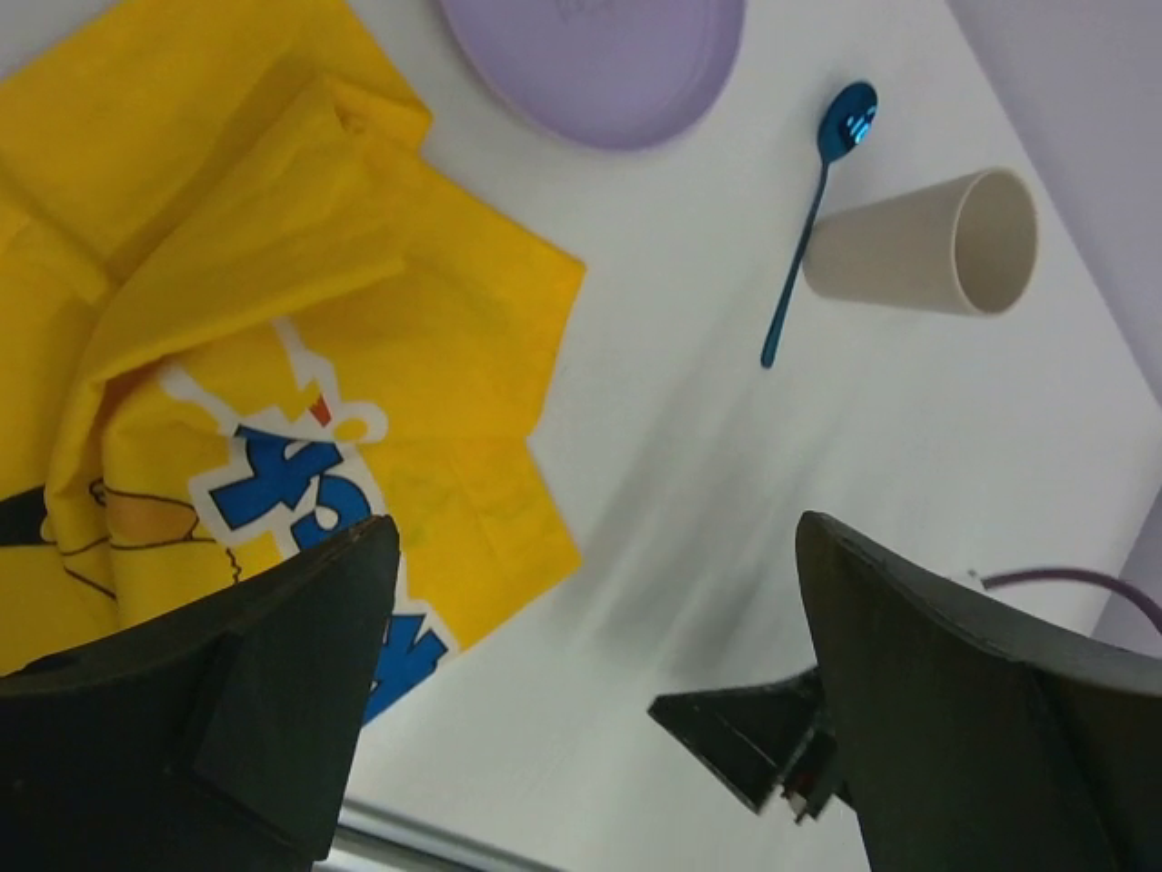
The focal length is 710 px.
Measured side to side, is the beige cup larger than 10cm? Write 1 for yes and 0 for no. 0
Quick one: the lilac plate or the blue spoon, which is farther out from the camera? the blue spoon
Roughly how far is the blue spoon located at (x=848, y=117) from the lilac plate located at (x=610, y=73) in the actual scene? ~18.0cm
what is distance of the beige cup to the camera ~39.9cm
